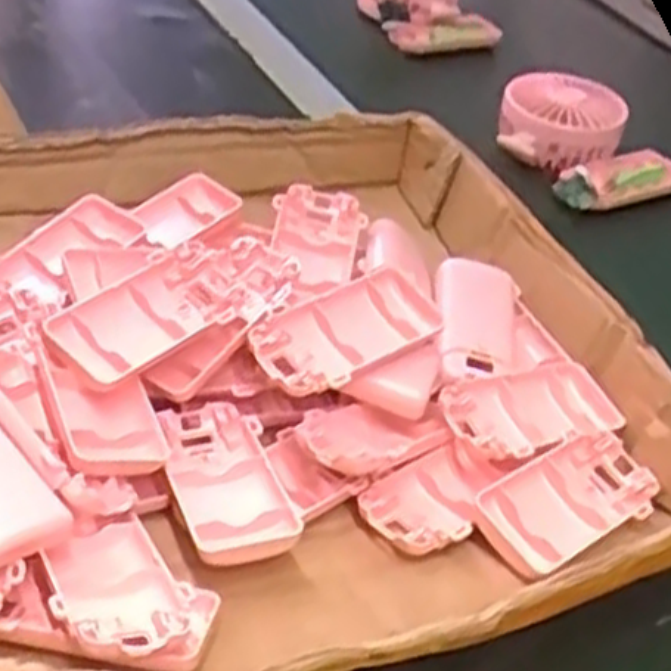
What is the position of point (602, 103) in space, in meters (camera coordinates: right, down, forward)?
(0.184, -0.159, 0.753)

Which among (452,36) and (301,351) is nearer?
(301,351)

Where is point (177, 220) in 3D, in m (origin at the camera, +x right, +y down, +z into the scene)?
(-0.085, -0.062, 0.576)

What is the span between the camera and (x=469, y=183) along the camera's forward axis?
63.1 centimetres

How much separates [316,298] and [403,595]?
0.497 ft

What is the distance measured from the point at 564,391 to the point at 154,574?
235 millimetres

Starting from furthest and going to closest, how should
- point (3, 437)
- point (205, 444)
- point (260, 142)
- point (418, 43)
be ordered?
1. point (418, 43)
2. point (260, 142)
3. point (205, 444)
4. point (3, 437)

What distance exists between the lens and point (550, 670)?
0.437m

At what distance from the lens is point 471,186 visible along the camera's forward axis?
0.630 meters

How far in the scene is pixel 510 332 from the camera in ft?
1.880

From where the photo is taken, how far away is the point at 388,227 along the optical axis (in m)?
0.591

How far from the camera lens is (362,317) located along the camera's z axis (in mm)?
511

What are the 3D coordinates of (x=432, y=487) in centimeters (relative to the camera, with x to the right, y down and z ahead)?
(4.4, 6.9, 48.3)

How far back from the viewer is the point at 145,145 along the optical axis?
0.615m

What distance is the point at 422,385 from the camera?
50.4cm

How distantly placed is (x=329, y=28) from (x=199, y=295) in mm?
784

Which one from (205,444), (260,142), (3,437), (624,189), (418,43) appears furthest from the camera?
(418,43)

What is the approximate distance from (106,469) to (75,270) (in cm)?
14.0

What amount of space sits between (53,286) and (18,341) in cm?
5.4

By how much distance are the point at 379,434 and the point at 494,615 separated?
0.424 feet

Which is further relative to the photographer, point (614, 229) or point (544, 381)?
point (614, 229)

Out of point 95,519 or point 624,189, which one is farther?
point 624,189

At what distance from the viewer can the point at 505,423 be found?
508 mm
